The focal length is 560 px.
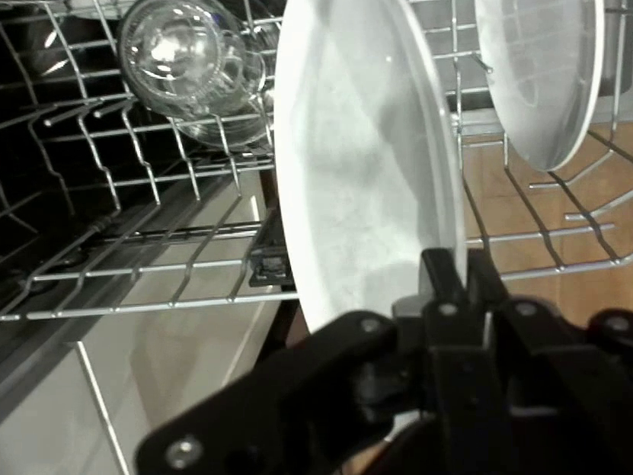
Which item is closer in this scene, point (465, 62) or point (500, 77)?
point (500, 77)

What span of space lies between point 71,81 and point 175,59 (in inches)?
8.91

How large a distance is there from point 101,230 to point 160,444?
473 mm

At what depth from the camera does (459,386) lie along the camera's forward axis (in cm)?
9.2

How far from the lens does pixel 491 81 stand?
1.477ft

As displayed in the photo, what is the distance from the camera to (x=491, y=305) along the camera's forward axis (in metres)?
0.135

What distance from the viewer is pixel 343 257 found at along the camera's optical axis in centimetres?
27.2

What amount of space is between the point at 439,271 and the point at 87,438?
0.469 m

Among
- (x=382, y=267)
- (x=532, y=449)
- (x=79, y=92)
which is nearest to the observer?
(x=532, y=449)

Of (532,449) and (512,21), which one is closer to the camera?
(532,449)

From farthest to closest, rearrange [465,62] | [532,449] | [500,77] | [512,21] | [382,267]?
[465,62], [500,77], [512,21], [382,267], [532,449]

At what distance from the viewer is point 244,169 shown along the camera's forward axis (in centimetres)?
54.0

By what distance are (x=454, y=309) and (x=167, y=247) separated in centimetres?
41.7

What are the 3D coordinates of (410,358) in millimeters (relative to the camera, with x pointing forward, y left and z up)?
(119, -20, -26)

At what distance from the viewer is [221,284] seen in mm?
751

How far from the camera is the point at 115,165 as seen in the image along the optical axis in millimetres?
552

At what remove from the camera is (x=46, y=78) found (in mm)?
526

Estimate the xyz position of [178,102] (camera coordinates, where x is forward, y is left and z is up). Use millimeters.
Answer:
(355, 85, 84)

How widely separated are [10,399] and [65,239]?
14.4 centimetres

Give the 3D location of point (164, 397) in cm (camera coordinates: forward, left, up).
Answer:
(64.7, 17.0, -18.1)

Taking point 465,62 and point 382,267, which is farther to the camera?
point 465,62

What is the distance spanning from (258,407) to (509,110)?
389mm

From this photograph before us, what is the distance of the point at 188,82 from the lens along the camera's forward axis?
13.91 inches
